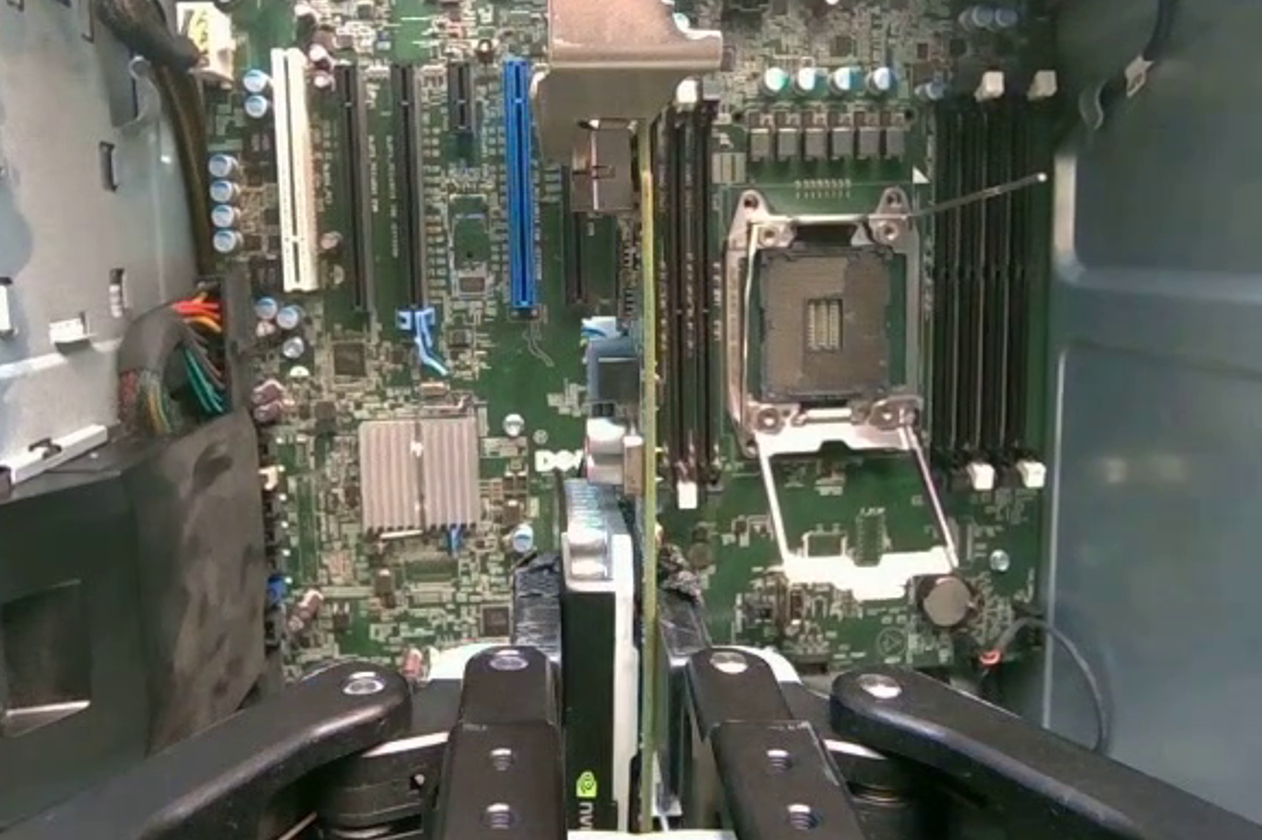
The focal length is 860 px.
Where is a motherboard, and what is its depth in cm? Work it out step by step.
Pixel: (448, 289)
Opposite edges: (258, 346), (1043, 260)
Span in pixels = sqrt((1043 - 258)^2 + (346 - 260)^2) = 790 px
True span ≈ 30.5 cm
Depth = focal length * true span / span in pixels = 860 * 30.5 / 790 = 33.2 cm
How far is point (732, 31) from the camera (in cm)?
32.1
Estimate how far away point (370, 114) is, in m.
0.318
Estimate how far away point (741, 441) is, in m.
0.334
